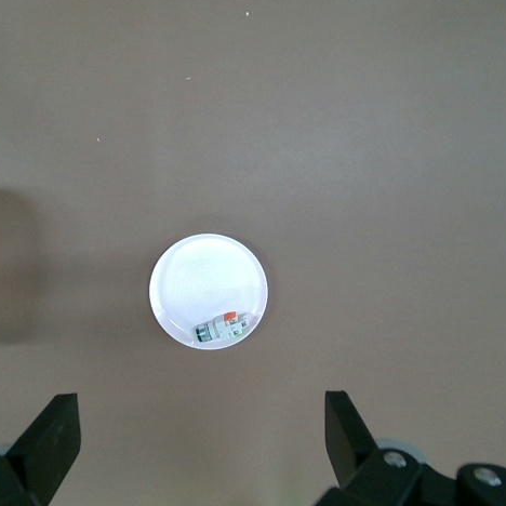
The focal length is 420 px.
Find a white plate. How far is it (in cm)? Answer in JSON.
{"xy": [209, 276], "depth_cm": 66.5}
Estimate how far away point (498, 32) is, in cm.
62.2
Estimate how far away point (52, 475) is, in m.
0.13
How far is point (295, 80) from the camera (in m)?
0.63
